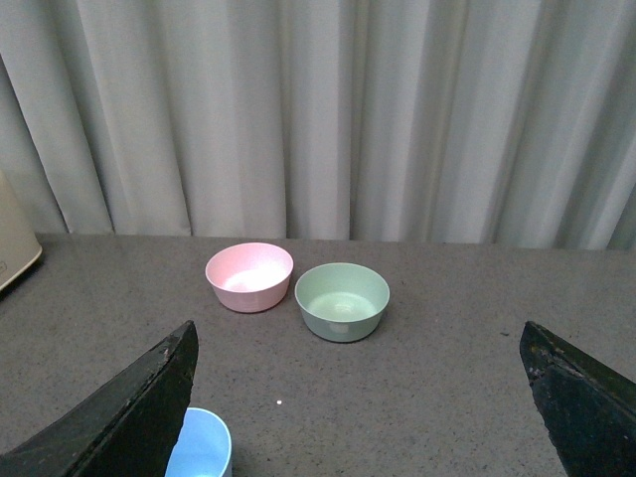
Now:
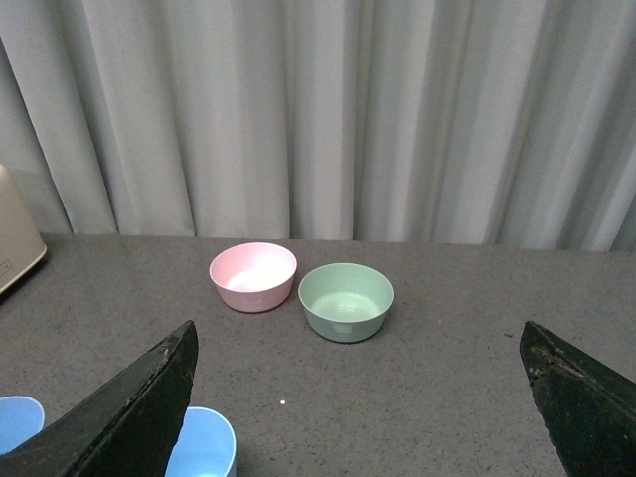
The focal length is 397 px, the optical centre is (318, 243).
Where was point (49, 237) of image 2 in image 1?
[44, 238]
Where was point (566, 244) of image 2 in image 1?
[563, 243]
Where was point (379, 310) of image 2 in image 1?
[375, 309]
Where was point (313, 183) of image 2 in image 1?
[309, 183]
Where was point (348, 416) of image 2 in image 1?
[344, 416]
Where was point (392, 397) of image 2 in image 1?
[388, 396]
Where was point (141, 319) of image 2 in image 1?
[137, 320]
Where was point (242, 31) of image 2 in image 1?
[237, 31]
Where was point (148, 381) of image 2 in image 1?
on the gripper
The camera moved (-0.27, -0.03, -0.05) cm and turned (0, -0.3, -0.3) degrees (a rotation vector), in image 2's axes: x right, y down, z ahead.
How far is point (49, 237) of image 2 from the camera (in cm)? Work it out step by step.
Match in image 1: (44, 238)
Lens distortion: small
Without the rotation = (44, 238) rotated by (0, 0.3, 0.3) degrees = (47, 237)
Parallax in x = 47 - 49 = -2 px, too small to triangulate
Estimated depth ≈ 70.6 cm
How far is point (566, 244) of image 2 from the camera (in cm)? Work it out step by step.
Match in image 1: (563, 243)
Lens distortion: small
Without the rotation = (563, 243) rotated by (0, 0.3, 0.3) degrees = (566, 244)
Parallax in x = 566 - 566 = 0 px, too small to triangulate
Estimated depth ≈ 71.7 cm
